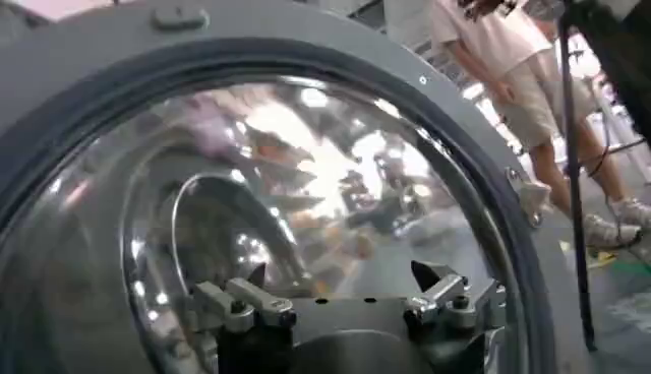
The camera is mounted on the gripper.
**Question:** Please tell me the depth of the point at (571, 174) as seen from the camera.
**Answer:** Estimated at 994mm.

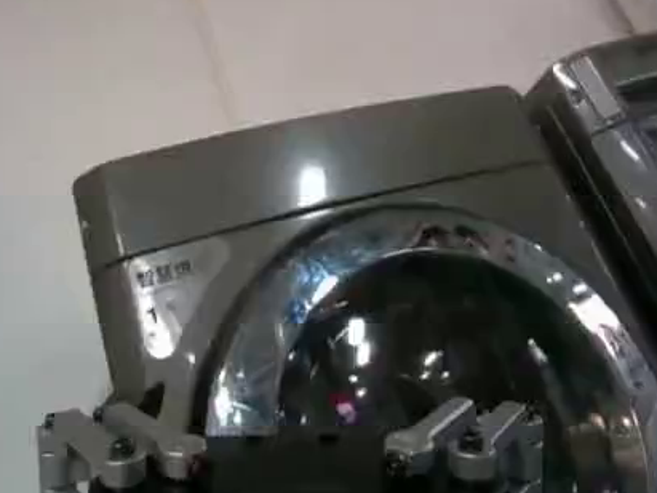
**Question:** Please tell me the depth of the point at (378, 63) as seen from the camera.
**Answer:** Estimated at 1934mm.

